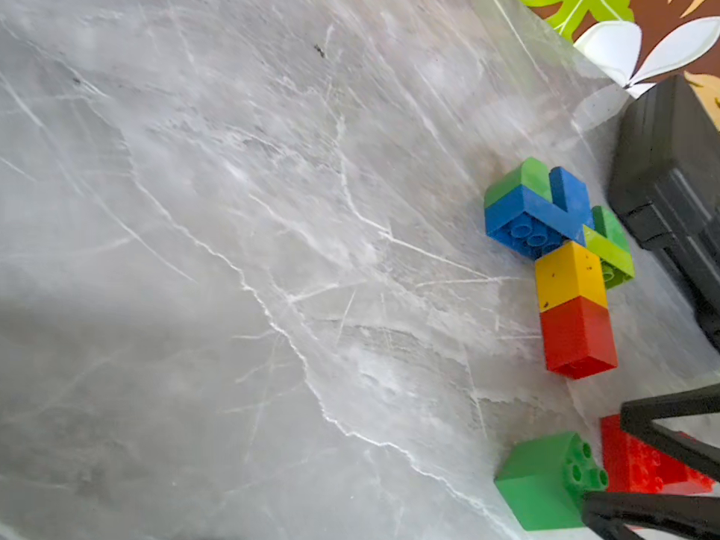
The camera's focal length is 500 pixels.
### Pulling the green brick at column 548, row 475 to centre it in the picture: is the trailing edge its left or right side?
Right

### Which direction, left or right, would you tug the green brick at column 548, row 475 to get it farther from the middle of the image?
Right

